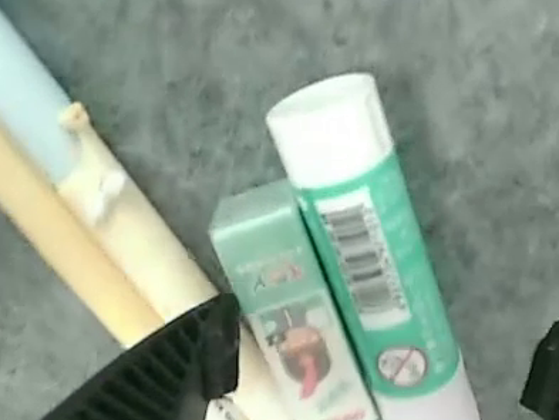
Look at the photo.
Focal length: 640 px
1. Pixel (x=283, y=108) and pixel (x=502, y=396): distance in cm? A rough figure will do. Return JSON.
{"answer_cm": 9}
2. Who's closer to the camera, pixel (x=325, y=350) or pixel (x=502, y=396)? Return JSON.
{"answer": "pixel (x=325, y=350)"}
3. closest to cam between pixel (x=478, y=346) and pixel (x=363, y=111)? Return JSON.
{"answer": "pixel (x=363, y=111)"}
